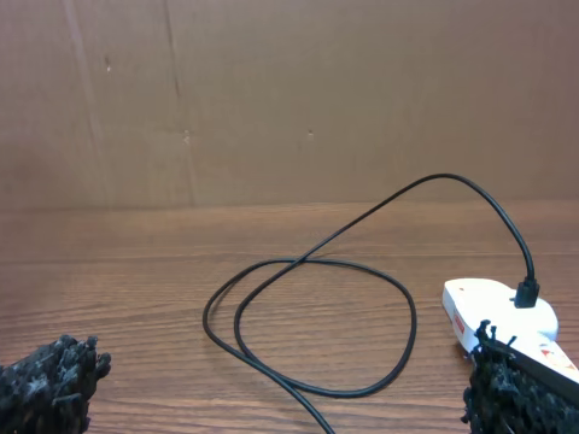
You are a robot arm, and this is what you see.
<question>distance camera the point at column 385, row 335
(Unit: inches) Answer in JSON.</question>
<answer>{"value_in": 14}</answer>
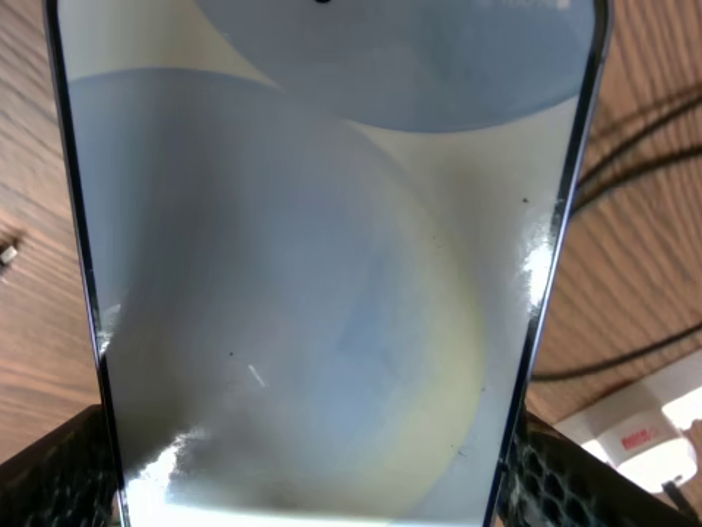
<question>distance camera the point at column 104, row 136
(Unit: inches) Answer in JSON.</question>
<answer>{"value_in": 3}</answer>
